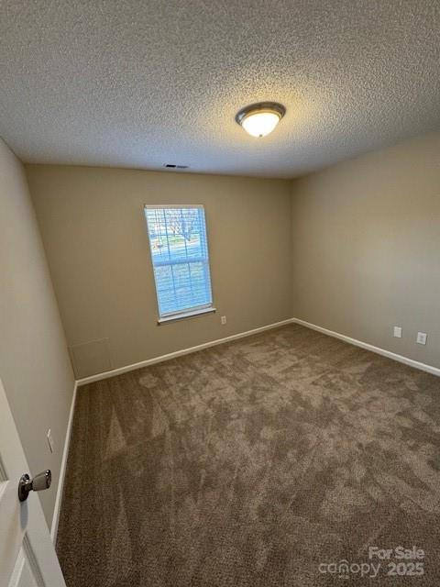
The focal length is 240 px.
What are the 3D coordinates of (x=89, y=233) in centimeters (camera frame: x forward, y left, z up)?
(256, 139, 64)

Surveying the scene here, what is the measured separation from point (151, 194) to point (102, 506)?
9.07 ft

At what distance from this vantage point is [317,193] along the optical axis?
3.33 metres

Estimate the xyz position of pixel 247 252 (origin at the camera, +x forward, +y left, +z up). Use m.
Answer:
(3.53, -0.40, 0.60)

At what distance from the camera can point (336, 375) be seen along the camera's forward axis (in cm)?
255

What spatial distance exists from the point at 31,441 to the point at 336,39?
239 centimetres

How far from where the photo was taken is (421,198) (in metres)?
2.32

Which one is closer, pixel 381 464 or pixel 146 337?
pixel 381 464

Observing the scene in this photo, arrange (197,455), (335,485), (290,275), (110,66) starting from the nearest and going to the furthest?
(110,66)
(335,485)
(197,455)
(290,275)

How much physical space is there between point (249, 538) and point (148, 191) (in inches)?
119

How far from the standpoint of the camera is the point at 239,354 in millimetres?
3172

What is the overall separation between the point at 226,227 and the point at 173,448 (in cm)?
259

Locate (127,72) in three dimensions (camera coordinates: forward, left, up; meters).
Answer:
(1.17, 0.45, 1.07)

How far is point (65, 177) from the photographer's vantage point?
2.40 meters

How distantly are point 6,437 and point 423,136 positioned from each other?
3425 mm

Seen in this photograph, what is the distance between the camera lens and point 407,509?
4.24 feet

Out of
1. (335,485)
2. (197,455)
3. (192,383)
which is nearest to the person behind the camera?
(335,485)

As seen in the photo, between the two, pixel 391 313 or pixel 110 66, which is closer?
pixel 110 66

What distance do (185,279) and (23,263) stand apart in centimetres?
176

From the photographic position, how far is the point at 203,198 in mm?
3084

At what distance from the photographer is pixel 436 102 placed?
1.64m

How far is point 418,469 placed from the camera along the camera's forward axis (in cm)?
150

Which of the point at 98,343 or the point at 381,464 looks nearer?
the point at 381,464
